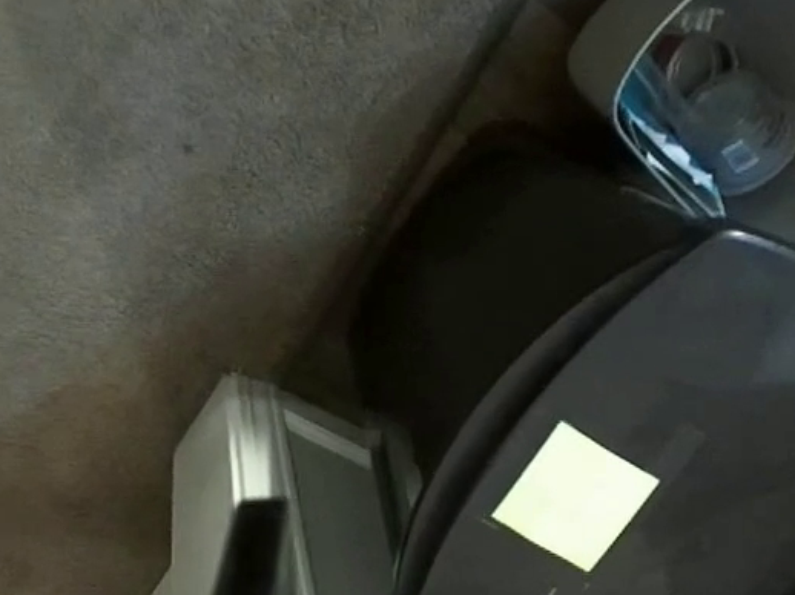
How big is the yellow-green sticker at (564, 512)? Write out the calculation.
Physical span ≈ 7.5 cm
Endpoints: (540, 547), (609, 451)
Span in the image = sqrt((609 - 540)^2 + (547 - 451)^2) = 118 px
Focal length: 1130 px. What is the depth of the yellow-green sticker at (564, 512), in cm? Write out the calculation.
Depth = focal length * physical span / span in the image = 1130 * 7.5 / 118 = 71.8 cm
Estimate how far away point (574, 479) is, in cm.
69.4
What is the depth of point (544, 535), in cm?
70.8
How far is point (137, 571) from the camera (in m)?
1.341
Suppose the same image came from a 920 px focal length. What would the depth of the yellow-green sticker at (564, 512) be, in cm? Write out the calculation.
Depth = focal length * physical span / span in the image = 920 * 7.5 / 118 = 58.5 cm
